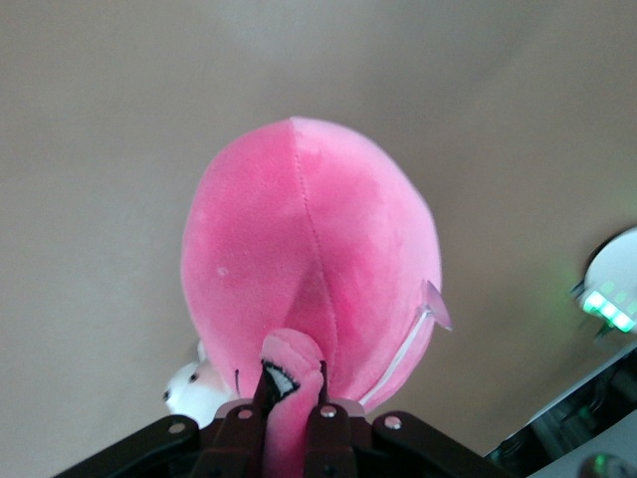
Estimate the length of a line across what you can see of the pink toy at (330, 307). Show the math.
Physical size ~ 13.3 cm
Endpoints: (246, 134), (377, 404)
Apparent size = sqrt((377 - 246)**2 + (404 - 134)**2) = 300 px
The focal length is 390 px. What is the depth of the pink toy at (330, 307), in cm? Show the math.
Distance from the camera = focal length * physical size / apparent size = 390 * 13.3 / 300 = 17.3 cm
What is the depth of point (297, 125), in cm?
18.3
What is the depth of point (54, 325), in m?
0.640
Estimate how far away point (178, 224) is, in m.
0.564
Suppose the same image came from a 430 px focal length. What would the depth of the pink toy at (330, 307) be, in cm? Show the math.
Distance from the camera = focal length * physical size / apparent size = 430 * 13.3 / 300 = 19.1 cm
